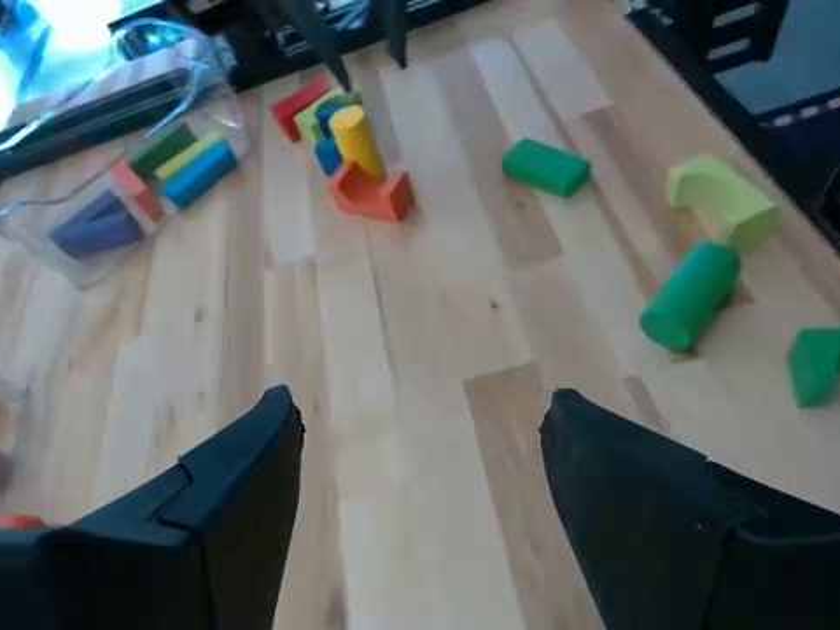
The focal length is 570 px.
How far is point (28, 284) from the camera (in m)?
0.549
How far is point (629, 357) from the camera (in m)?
0.329
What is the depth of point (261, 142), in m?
0.574
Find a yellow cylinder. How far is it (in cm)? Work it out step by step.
Location: (352, 133)
Edge pixels: (343, 107), (365, 172)
Span in pixels = sqrt((365 - 343)^2 + (172 - 107)^2) = 69 px
Actual span: about 5.4 cm
Depth = focal length * actual span / span in pixels = 570 * 5.4 / 69 = 44.6 cm
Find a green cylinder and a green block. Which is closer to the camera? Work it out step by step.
Green cylinder: pixel (674, 321), depth: about 30.8 cm
Green block: pixel (539, 165), depth: about 41.9 cm
Comparison: 30.8 < 41.9
Closer to the camera: green cylinder
